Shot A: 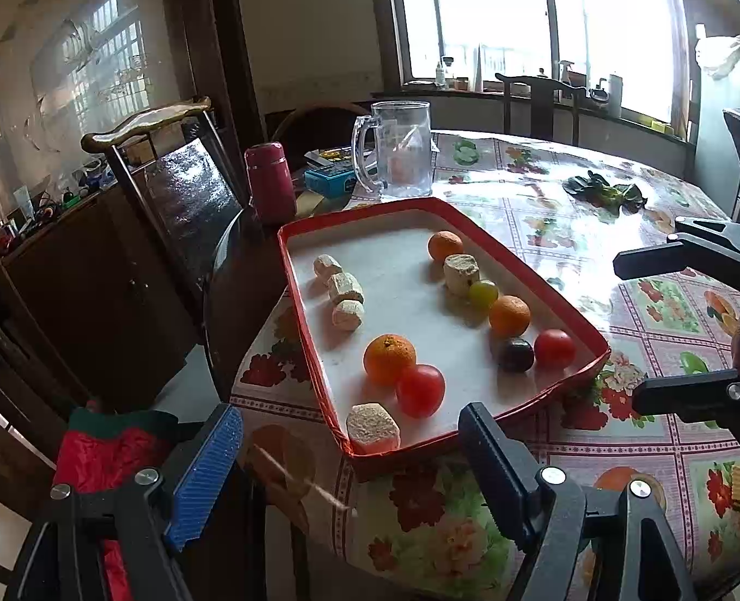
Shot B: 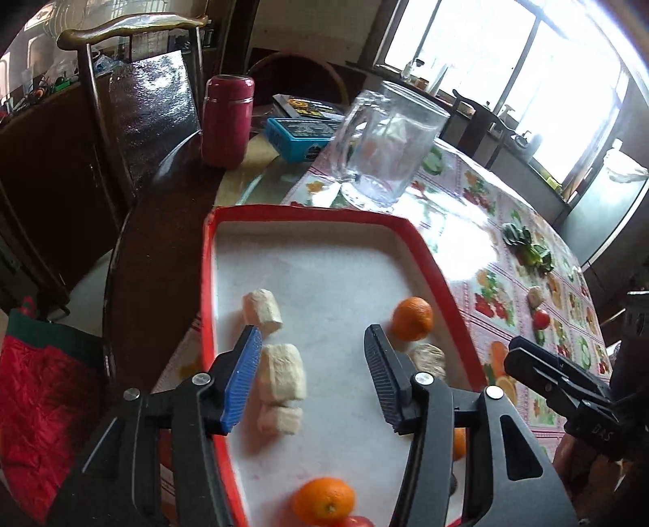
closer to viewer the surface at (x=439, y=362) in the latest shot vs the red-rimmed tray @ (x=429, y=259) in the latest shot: the surface at (x=439, y=362) in the latest shot
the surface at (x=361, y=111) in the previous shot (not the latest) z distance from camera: 163 cm
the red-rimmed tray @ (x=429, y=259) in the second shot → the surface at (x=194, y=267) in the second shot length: 23 cm
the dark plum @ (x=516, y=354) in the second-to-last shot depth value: 22 cm
